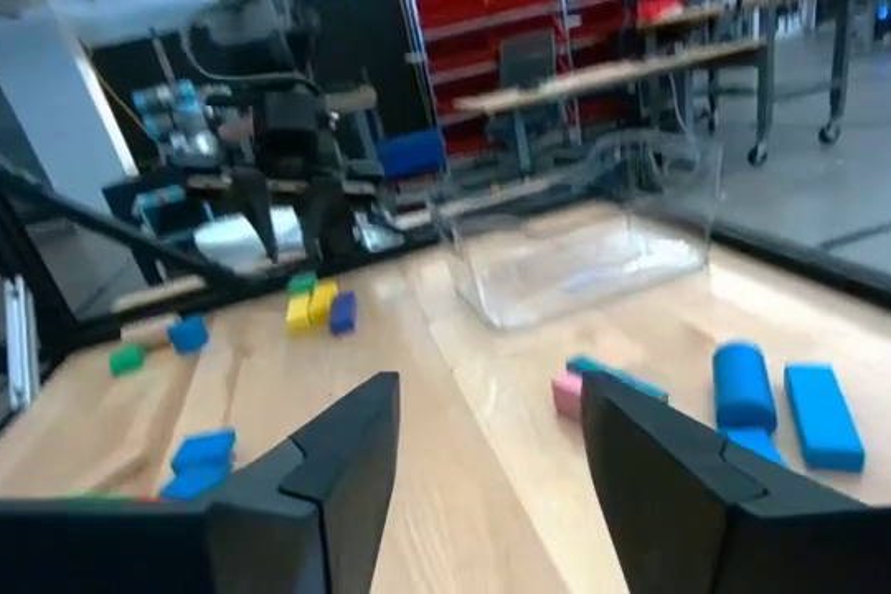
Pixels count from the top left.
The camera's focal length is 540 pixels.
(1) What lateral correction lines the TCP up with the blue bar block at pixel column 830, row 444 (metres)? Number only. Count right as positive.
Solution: 0.186
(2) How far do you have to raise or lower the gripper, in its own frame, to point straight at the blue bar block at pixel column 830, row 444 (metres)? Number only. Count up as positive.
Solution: -0.108
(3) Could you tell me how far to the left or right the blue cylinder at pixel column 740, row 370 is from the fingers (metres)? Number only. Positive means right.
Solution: 0.165
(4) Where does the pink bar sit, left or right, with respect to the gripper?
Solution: right
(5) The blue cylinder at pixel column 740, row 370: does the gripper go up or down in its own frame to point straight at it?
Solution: down
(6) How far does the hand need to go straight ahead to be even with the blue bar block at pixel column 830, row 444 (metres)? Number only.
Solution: 0.130
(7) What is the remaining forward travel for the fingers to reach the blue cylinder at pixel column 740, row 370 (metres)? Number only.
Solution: 0.185
